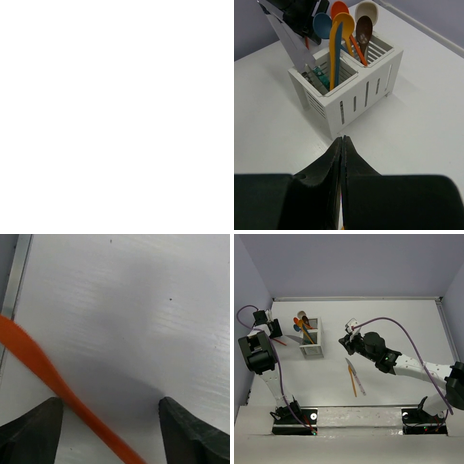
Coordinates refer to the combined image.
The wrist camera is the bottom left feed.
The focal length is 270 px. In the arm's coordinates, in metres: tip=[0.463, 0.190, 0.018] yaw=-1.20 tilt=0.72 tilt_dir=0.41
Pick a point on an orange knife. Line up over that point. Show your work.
Orange knife: pixel (31, 349)
Where the gripper would land: (110, 399)
Offset right in the picture ≈ -0.042 m
Offset up in the picture ≈ 0.028 m
Picture right, in the arm's axes = (cos(yaw), sin(yaw)) = (cos(-1.20), sin(-1.20)) = (0.362, -0.932)
Picture up, in the arm's axes = (-sin(yaw), cos(yaw)) = (0.932, 0.362)
Move = offset right × picture right + offset up × picture up = -0.042 × (0.362, -0.932) + 0.028 × (0.932, 0.362) = (0.011, 0.049) m
Target = tip + move = (0.463, 0.190) + (0.011, 0.049) = (0.474, 0.239) m
Distance to move = √(0.011² + 0.049²) = 0.050 m
Lined up to begin with (within 0.02 m)? 0.050 ≥ 0.02, so no
